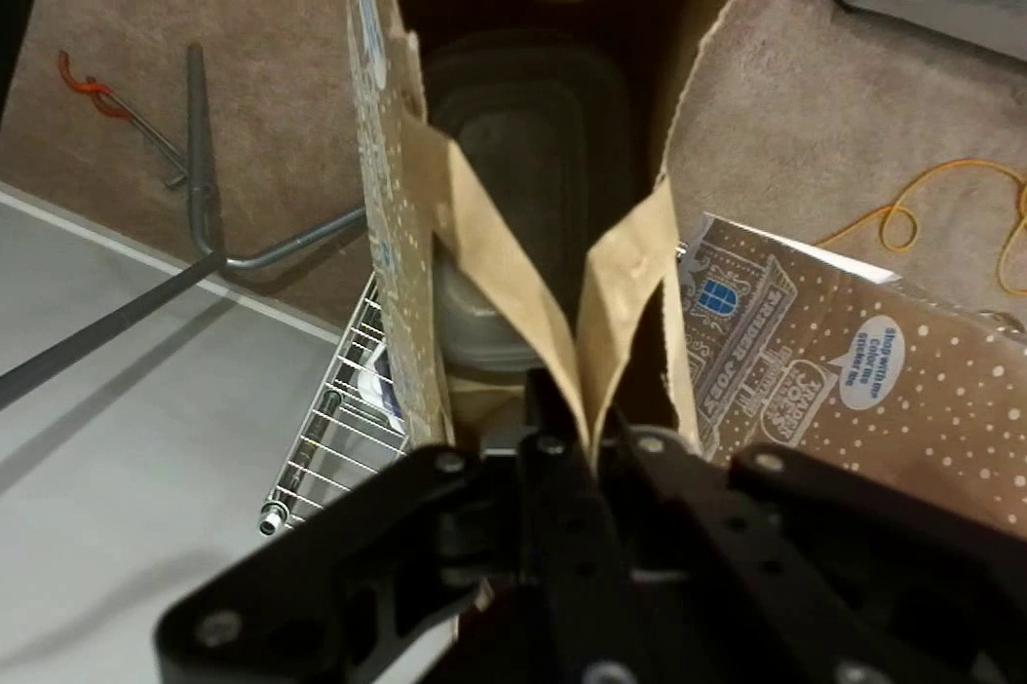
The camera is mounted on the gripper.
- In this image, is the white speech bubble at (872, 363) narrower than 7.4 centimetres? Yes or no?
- yes
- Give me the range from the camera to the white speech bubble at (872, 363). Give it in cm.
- 40 centimetres
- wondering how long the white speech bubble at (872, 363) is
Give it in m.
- 0.05 metres
